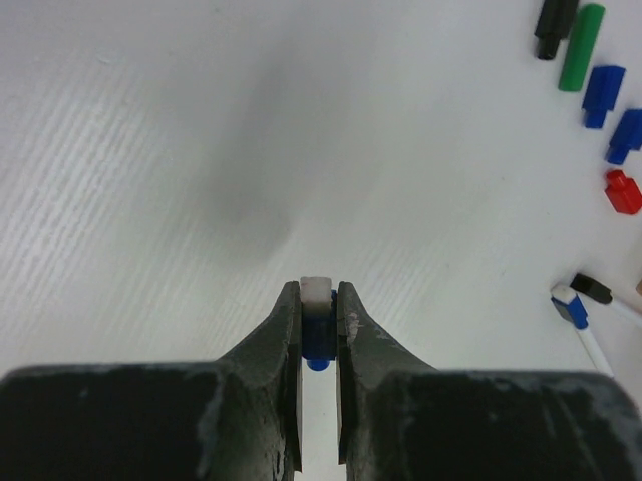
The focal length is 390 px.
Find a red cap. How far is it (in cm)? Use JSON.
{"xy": [622, 191], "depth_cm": 24.3}
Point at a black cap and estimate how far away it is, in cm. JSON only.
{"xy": [554, 15], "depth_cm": 19.4}
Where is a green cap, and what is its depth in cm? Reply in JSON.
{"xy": [582, 47], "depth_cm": 20.5}
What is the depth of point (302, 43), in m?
0.164
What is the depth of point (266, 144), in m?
0.170
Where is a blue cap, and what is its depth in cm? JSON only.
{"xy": [318, 348], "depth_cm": 12.7}
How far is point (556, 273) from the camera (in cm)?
25.6
